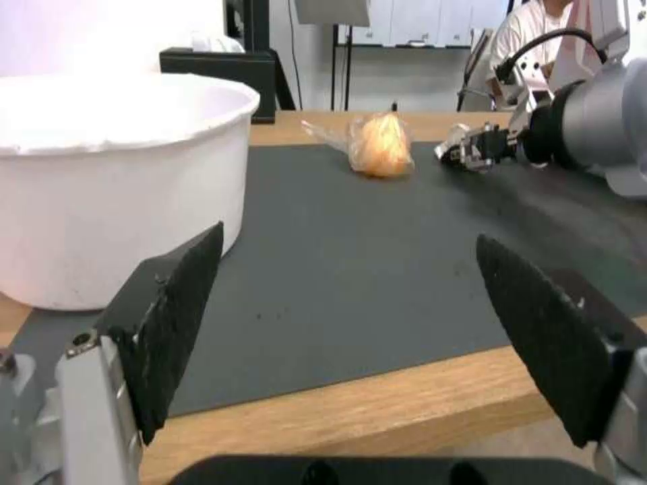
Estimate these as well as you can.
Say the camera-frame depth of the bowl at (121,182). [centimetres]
Approx. 19.2 centimeters
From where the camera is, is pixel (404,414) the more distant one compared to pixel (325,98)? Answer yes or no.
No
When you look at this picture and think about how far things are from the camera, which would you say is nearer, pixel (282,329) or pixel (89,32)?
Pixel (282,329)
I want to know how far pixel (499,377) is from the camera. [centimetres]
Approx. 19.7 centimeters
